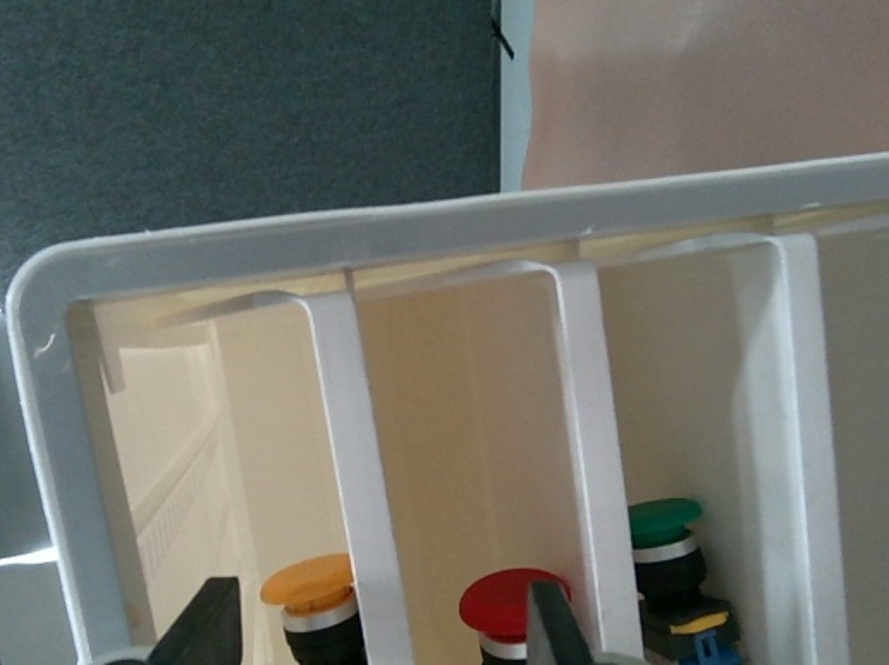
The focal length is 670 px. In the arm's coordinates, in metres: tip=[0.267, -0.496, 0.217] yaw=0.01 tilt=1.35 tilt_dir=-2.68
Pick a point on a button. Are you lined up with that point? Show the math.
Button: at (312, 581)
Going straight down, the gripper lands at: (847, 524)
Gap right in the image ≈ -0.058 m
Gap up in the image ≈ -0.039 m
Image right, in the arm's axes = (cos(yaw), sin(yaw)) = (cos(0.01), sin(0.01)) = (1.000, 0.010)
Image up, in the arm's axes = (-sin(yaw), cos(yaw)) = (-0.010, 1.000)
Move = gap right · image right + gap up · image up = -0.058 · (1.000, 0.010) + (-0.039) · (-0.010, 1.000) = (-0.058, -0.040) m
Goal = tip + move = (0.267, -0.496) + (-0.058, -0.040) = (0.209, -0.536) m
Distance to move = √((-0.058)² + (-0.040)²) = 0.070 m
Lined up (within 0.02 m)? 0.070 ≥ 0.02, so no
